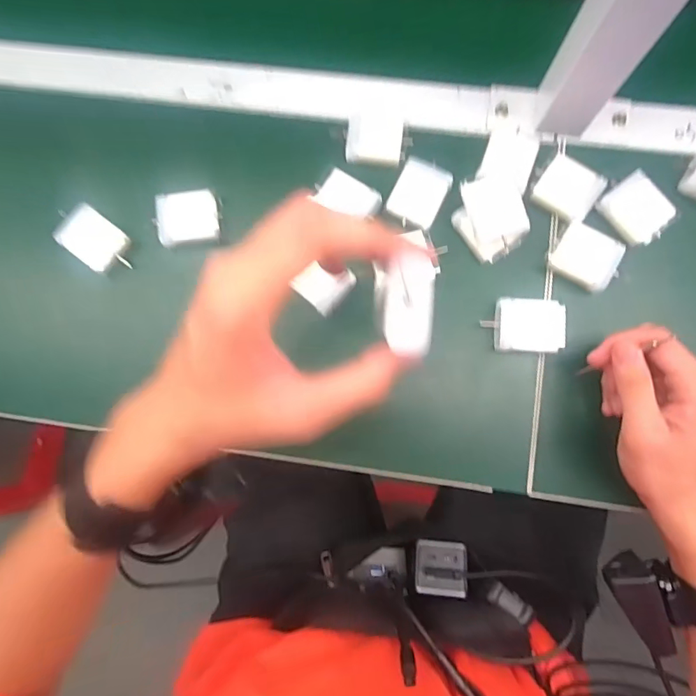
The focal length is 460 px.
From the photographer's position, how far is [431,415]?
1.254 ft

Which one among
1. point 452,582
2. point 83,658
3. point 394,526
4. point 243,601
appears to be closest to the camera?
point 452,582

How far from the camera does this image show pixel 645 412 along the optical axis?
0.960 feet

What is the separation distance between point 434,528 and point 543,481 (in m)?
0.199

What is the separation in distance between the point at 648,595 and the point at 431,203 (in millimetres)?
339

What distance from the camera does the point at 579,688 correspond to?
1.532 ft

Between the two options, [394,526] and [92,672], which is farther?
[92,672]

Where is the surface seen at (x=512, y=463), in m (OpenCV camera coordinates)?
(0.131, 0.091, 0.366)

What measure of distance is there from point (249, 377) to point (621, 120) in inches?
15.26

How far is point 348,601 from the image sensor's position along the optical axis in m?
0.454

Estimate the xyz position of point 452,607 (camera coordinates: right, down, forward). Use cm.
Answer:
(9.7, 23.7, 42.4)

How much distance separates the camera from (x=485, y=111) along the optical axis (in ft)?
1.300

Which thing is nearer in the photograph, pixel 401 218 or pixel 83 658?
pixel 401 218

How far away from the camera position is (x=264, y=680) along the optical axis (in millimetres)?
347

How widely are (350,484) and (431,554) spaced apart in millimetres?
164

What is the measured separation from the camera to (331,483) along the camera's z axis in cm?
55.7

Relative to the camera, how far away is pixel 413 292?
21.0 centimetres

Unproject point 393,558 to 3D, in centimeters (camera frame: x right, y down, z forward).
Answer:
(4.9, 22.5, 49.7)

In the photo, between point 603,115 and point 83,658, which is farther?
point 83,658

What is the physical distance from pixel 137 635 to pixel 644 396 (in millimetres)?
1332

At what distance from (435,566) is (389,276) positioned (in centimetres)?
34.1

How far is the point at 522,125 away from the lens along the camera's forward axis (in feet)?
1.279

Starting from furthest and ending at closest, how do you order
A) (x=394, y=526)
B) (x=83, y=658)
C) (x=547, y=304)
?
(x=83, y=658) > (x=394, y=526) > (x=547, y=304)
